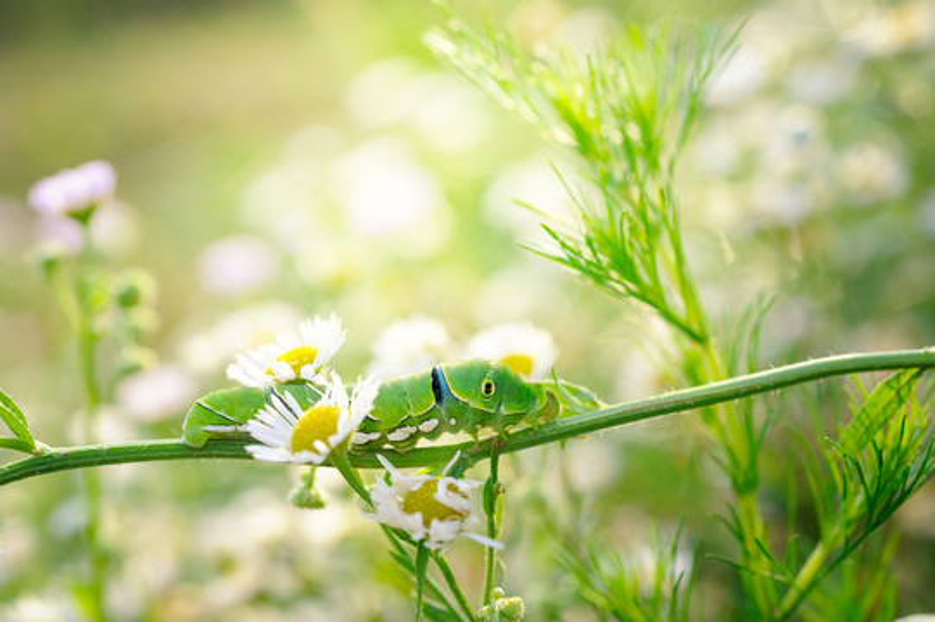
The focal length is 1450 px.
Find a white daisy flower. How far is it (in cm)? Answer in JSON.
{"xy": [427, 507], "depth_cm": 17.6}
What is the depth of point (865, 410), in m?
0.189
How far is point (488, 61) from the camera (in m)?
0.204
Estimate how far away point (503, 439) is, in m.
0.181
